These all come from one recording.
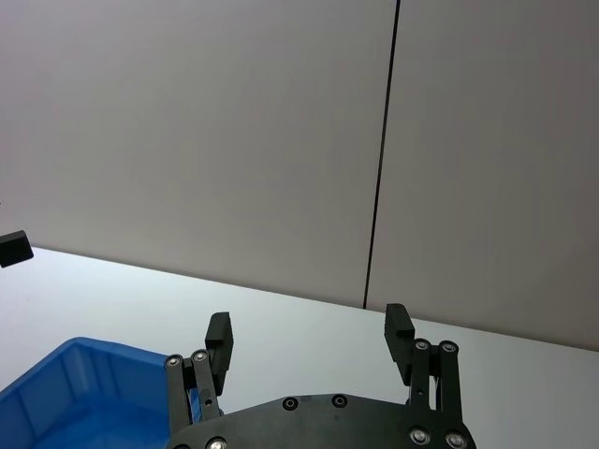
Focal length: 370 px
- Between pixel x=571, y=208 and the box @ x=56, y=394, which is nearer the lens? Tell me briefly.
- The box @ x=56, y=394, it seems.
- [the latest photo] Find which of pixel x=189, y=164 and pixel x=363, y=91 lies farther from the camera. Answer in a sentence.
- Pixel x=189, y=164 is further.
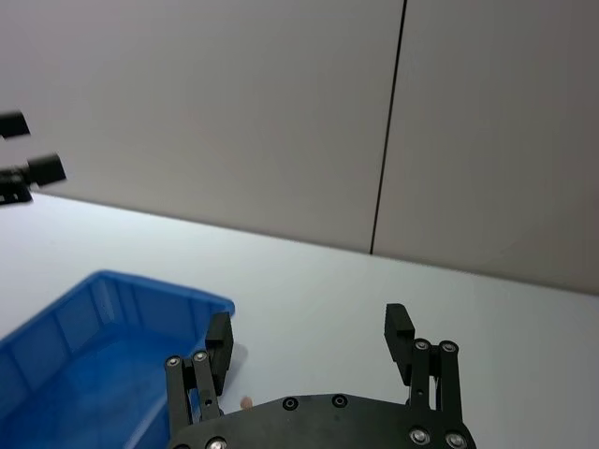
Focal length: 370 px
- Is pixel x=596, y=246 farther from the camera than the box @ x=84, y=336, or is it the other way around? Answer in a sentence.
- Pixel x=596, y=246 sits farther back.
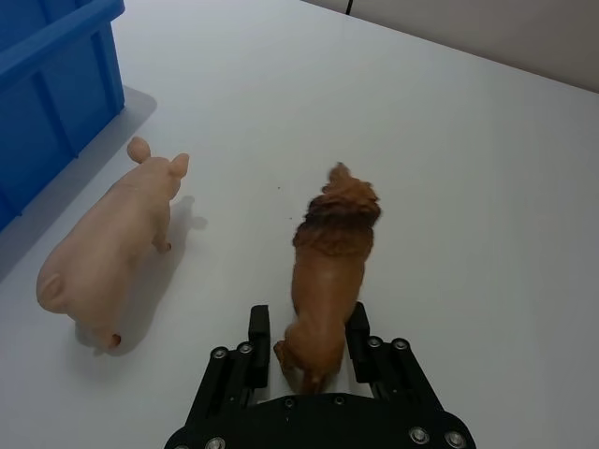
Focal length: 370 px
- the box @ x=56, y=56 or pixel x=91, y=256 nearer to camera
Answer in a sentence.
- Pretty sure it's pixel x=91, y=256.
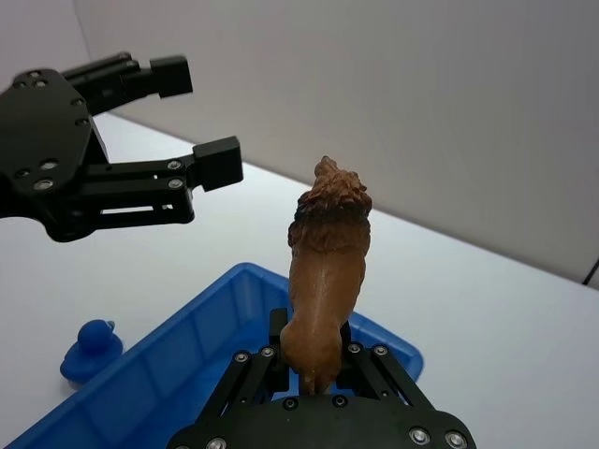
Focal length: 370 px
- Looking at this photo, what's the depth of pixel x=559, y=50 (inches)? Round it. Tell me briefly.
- Roughly 13in.
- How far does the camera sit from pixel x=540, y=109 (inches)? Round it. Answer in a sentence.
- It's roughly 15in from the lens.
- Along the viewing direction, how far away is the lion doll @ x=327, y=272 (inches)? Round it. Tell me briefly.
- 6in from the camera.
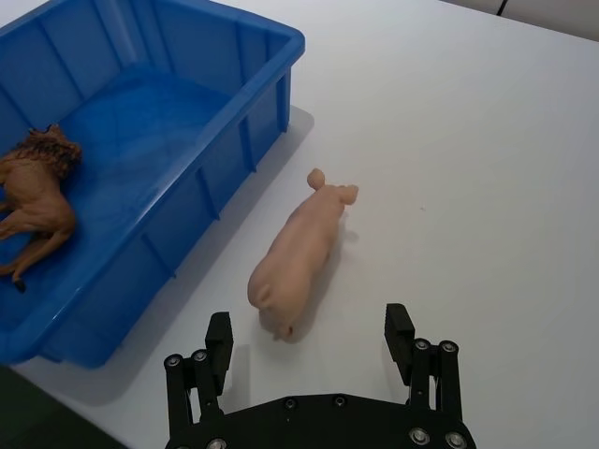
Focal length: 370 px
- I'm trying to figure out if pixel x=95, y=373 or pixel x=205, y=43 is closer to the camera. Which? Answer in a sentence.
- Pixel x=95, y=373 is closer to the camera.
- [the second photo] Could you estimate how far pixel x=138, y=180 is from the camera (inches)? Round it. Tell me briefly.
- 27in from the camera.
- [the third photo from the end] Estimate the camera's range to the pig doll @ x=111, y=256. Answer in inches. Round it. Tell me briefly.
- 5in from the camera.
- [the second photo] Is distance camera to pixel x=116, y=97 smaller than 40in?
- Yes.
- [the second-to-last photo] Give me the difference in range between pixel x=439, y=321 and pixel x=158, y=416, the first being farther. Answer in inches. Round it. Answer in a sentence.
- The gap is 3in.
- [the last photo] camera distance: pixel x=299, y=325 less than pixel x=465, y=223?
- Yes.
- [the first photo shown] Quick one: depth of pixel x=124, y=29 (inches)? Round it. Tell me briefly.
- Roughly 21in.
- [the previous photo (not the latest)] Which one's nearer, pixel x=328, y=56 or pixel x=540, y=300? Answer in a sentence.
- I'd say pixel x=540, y=300.
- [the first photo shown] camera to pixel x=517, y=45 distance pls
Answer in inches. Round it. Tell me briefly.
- Close to 15in.
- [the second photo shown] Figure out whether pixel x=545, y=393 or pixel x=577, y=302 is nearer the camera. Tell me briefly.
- Pixel x=545, y=393, by the look of it.
